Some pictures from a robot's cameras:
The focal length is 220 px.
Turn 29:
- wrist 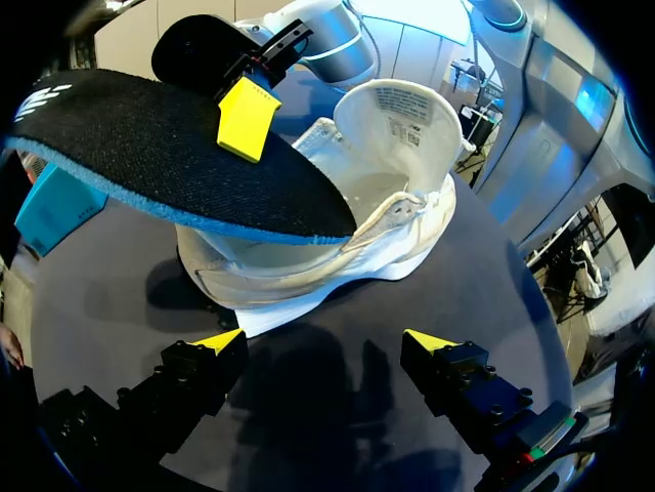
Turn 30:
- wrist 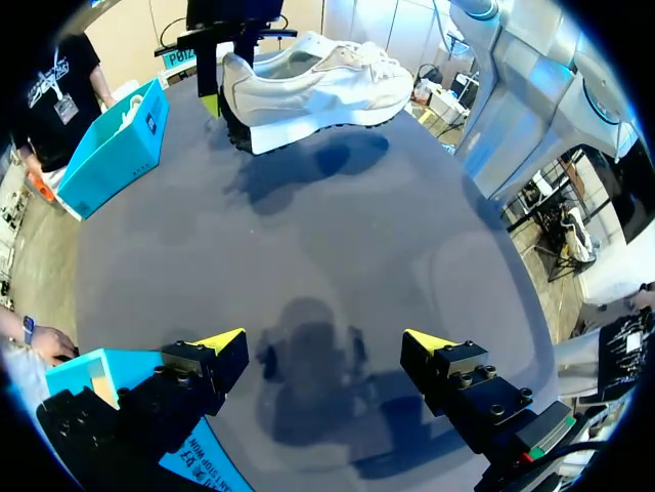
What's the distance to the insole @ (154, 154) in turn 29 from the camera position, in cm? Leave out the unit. 4.2
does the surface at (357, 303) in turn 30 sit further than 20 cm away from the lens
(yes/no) yes
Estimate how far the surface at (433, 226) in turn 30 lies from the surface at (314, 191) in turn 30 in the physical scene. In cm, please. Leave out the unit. 20.8
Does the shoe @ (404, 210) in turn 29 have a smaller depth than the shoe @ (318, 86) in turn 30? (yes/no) yes
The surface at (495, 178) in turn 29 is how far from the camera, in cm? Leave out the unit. 48.8
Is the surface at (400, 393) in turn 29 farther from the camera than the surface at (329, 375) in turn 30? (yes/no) no
